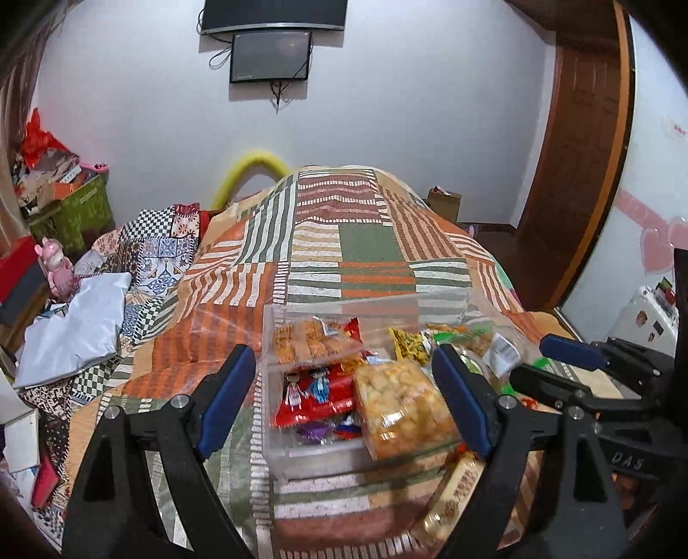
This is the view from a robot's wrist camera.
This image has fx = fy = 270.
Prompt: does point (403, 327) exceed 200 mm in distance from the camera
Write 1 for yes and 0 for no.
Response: 1

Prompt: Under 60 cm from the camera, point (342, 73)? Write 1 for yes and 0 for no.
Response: 0

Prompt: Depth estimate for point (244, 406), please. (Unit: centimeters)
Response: about 22.5 cm

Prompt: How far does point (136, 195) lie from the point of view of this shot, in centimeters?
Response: about 117.1 cm

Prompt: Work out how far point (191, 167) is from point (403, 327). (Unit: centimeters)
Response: about 144.8 cm

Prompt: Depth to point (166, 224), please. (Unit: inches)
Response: about 29.4 in

